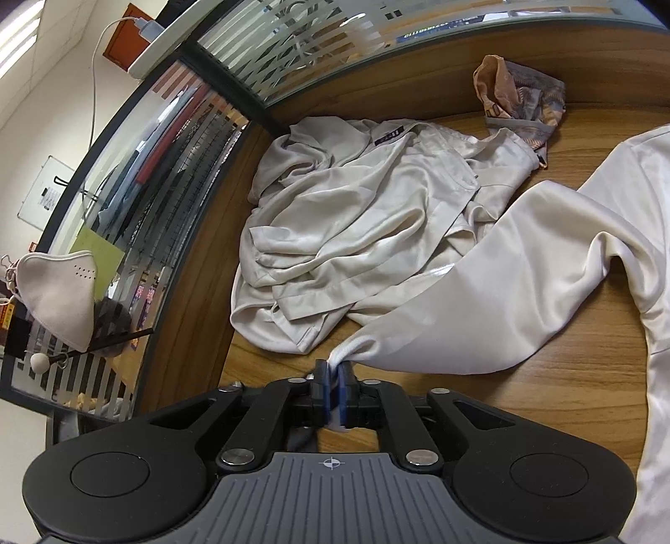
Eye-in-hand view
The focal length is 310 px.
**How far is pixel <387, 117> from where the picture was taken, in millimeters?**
It's 483 millimeters away.

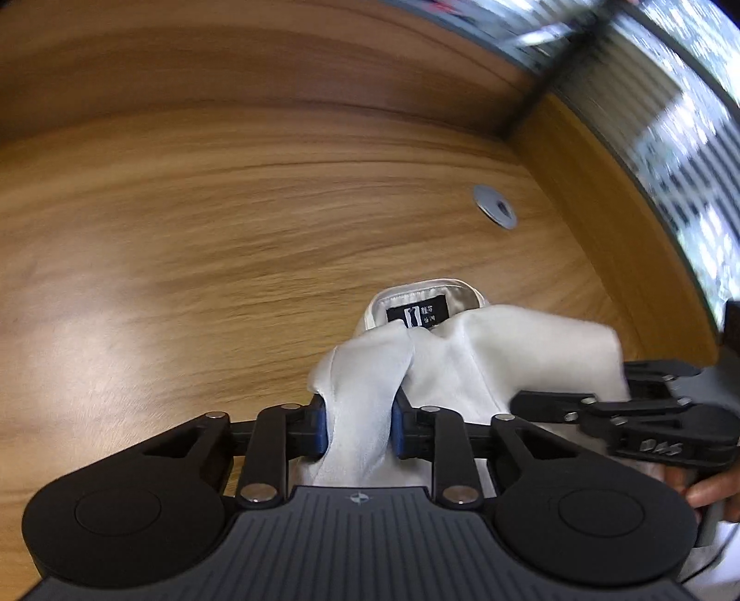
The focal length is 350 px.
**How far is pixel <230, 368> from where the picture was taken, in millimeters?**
It's 159 millimeters away.

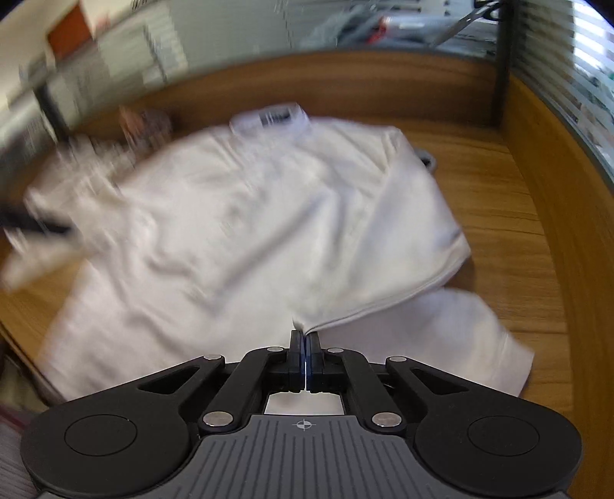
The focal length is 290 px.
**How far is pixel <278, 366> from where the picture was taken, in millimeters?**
It's 94 millimeters away.

